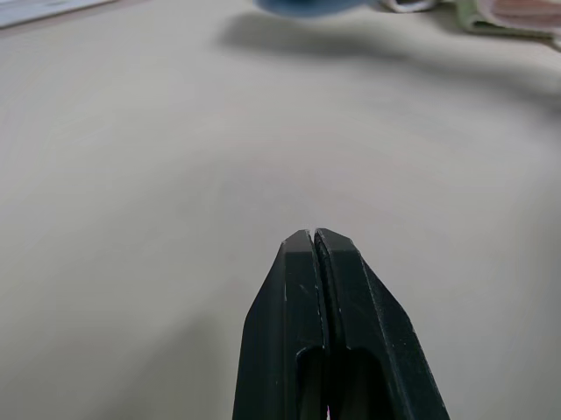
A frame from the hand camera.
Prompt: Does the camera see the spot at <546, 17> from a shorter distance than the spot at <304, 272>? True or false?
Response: false

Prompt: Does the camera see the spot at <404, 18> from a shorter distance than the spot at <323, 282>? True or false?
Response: false

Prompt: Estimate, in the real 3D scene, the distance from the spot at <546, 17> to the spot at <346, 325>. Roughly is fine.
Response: approx. 461 mm

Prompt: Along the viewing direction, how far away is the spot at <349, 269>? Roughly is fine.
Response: approx. 72 mm

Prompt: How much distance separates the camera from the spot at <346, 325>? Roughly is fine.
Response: approx. 60 mm

